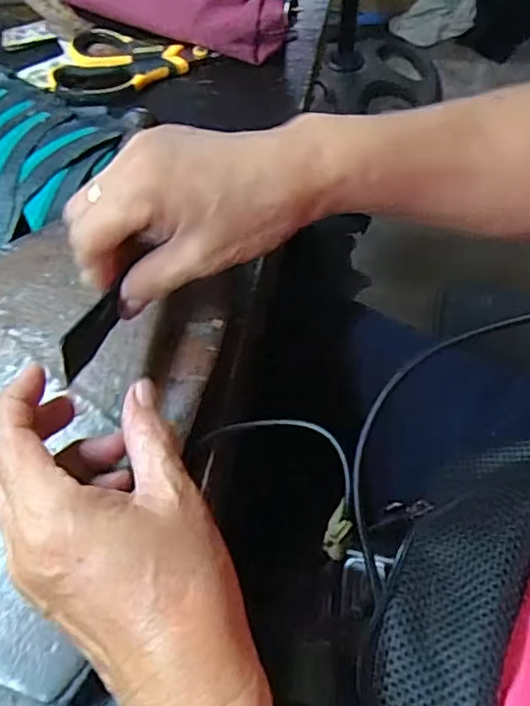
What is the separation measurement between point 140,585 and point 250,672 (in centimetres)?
4.7

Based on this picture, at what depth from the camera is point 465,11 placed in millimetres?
1614

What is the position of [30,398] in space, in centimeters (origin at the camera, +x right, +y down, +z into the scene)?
(-10.0, 1.8, 27.0)

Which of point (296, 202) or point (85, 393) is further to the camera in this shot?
point (85, 393)

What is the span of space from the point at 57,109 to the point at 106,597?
37.6 cm

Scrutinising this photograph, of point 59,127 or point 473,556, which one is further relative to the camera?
point 59,127

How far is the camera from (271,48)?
1.610ft

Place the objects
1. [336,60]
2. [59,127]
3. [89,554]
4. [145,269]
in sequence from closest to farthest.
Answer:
1. [89,554]
2. [145,269]
3. [59,127]
4. [336,60]

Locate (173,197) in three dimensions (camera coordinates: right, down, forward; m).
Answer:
(-0.040, -0.068, 0.268)

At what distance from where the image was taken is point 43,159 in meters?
0.423

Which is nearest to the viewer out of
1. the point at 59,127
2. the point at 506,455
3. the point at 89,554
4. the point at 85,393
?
the point at 89,554

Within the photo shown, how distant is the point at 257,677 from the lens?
23.2 cm

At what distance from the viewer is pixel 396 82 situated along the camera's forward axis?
1.516 metres

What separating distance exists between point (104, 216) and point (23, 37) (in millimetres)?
349

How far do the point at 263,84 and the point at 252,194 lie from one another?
261mm

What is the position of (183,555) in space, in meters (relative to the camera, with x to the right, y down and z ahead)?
(-0.029, 0.071, 0.236)

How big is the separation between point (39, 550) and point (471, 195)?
9.54 inches

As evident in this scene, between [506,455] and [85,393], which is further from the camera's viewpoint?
[506,455]

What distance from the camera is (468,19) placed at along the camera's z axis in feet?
5.312

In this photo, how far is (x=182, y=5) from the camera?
1.566 ft

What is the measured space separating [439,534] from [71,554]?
7.74 inches

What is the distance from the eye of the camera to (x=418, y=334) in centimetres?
52.2

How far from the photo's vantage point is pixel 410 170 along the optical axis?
296 millimetres
